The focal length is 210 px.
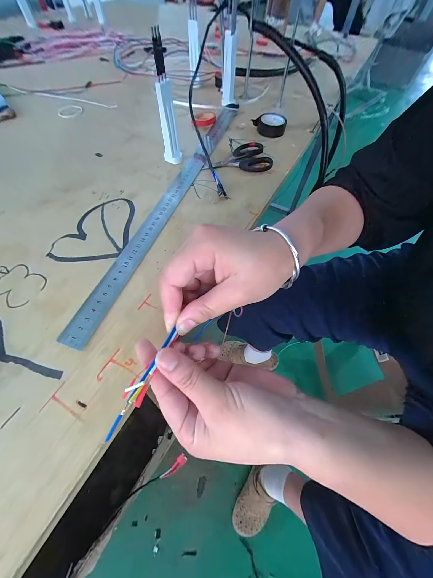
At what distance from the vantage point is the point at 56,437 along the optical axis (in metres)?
0.165

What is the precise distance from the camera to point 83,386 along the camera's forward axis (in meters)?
0.184

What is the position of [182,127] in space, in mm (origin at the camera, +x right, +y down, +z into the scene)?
(-64, -305, 399)

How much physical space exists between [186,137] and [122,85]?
0.266m

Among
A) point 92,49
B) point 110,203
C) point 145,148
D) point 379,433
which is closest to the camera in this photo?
point 379,433

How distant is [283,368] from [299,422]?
85.8 centimetres

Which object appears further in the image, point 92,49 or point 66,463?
point 92,49

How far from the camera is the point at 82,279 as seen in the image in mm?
233

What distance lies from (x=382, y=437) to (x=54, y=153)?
1.840ft

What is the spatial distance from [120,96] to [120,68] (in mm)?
130

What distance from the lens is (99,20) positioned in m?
0.739

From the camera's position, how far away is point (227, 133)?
0.394 meters

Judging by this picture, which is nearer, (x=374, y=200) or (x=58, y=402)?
(x=58, y=402)

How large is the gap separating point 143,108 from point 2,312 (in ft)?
1.667

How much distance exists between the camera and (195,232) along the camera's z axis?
0.504ft

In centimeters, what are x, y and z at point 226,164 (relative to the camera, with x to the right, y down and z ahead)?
(1.6, -20.2, 34.5)

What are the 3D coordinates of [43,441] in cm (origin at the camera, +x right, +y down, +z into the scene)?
(-13.3, 11.8, 16.3)

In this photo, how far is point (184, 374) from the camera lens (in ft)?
0.505

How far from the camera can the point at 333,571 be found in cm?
39.6

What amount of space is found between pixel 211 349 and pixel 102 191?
0.281 metres

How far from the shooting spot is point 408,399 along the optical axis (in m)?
0.437

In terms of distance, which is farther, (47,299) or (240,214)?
(240,214)

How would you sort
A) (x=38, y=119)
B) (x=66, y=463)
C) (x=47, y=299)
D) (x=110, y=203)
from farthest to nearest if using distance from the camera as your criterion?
(x=38, y=119) → (x=110, y=203) → (x=47, y=299) → (x=66, y=463)
